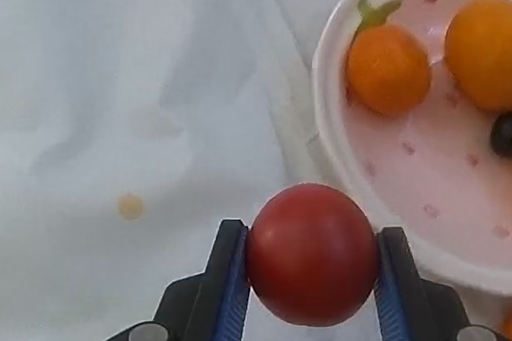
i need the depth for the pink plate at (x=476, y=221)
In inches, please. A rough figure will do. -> 10 in
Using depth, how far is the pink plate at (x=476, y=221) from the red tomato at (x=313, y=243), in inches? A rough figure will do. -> 7 in
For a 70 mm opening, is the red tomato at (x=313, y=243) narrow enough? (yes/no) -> Yes
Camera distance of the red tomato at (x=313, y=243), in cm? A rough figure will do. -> 10 cm
